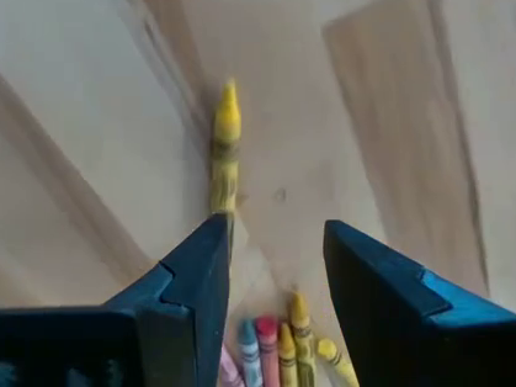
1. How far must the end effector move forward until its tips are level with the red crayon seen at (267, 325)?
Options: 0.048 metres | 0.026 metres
0.048 metres
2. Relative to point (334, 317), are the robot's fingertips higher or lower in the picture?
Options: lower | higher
higher
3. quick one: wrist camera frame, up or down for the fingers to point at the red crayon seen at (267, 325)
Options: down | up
down
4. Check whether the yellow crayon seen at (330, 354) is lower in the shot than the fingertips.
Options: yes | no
yes
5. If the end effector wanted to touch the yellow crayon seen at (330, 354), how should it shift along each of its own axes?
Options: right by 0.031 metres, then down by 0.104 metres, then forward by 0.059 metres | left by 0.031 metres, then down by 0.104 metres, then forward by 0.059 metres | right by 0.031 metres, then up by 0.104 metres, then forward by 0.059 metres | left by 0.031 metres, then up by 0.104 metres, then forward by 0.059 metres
right by 0.031 metres, then down by 0.104 metres, then forward by 0.059 metres
